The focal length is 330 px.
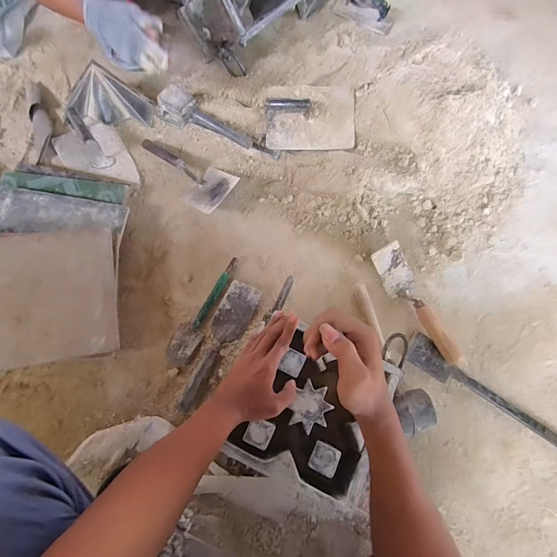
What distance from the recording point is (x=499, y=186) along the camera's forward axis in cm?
81.4

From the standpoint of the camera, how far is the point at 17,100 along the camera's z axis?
849 millimetres

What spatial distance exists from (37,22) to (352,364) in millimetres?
1275

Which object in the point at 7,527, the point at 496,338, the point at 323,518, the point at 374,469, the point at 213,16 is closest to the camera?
the point at 7,527

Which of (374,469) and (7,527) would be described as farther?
(374,469)

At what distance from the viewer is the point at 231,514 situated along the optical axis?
577 mm

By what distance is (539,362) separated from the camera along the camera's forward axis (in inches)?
27.04

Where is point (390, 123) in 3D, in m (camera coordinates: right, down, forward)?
(0.254, -0.353, 0.759)

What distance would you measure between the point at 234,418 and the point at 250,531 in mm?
272

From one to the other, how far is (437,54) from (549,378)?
2.474 feet

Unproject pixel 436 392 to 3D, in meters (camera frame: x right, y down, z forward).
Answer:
(0.311, 0.224, 0.655)

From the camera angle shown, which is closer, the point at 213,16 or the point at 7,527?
the point at 7,527

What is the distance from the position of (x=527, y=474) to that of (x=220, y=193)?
81.5cm

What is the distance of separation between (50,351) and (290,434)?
44.5 centimetres

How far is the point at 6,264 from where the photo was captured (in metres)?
0.62

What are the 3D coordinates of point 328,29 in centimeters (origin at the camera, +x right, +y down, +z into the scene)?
(14.8, -72.9, 97.5)

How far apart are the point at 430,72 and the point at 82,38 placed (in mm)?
911

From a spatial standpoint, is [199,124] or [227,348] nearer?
[227,348]

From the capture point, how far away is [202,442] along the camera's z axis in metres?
0.37

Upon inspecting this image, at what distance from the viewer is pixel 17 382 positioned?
0.62 meters

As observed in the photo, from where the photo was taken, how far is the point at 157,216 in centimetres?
77.1

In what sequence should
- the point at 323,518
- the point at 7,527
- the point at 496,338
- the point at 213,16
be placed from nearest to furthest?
the point at 7,527 → the point at 323,518 → the point at 496,338 → the point at 213,16

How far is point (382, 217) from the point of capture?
2.530 ft
